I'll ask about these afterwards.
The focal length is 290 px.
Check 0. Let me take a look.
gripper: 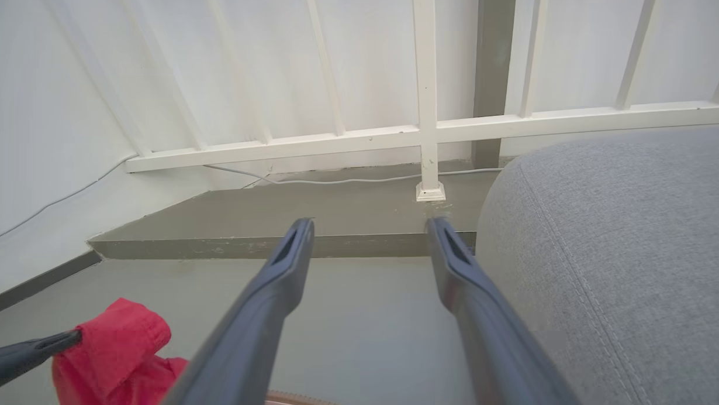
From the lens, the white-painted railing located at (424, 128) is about 627mm away.
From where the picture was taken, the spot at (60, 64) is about 642mm away.
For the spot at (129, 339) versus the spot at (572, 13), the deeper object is the spot at (572, 13).
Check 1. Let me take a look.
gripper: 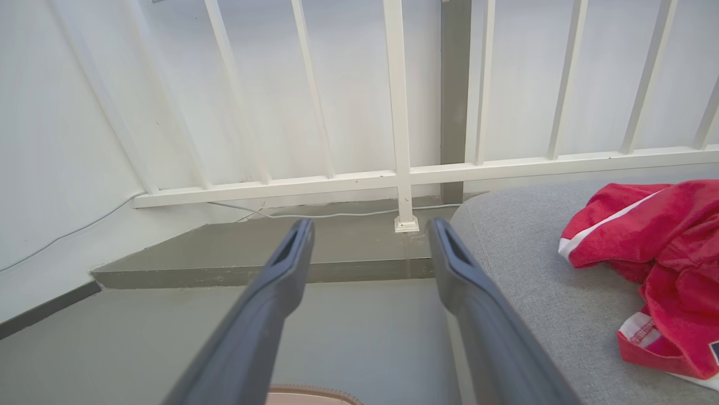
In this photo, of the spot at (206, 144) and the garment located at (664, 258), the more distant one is the spot at (206, 144).
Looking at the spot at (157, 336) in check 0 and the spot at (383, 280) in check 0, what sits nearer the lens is the spot at (157, 336) in check 0.
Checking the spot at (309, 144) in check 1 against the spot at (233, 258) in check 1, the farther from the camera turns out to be the spot at (309, 144) in check 1.
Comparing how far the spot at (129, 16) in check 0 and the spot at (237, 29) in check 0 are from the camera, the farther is the spot at (237, 29) in check 0.
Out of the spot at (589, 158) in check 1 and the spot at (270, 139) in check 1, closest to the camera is the spot at (589, 158) in check 1.
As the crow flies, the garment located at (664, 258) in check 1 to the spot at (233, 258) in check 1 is 902mm.
